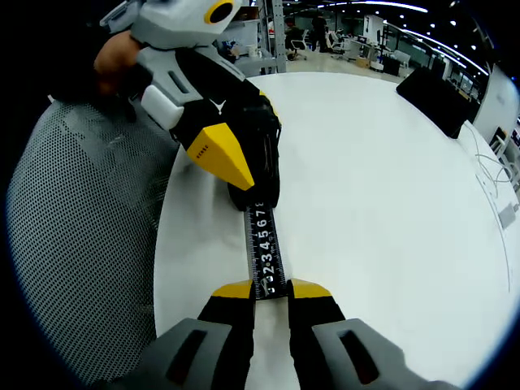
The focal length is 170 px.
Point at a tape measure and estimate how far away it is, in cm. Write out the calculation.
Location: (266, 267)
Edge pixels: (248, 254), (278, 248)
Size in pixels = √((278 − 248)² + (254 − 248)²) = 31 px
Physical size ≈ 2.4 cm
Depth = focal length × physical size ÷ size in pixels = 170 × 2.4 ÷ 31 = 13.2 cm
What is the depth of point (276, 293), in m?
0.111
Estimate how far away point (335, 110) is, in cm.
25.7
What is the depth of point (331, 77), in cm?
36.3
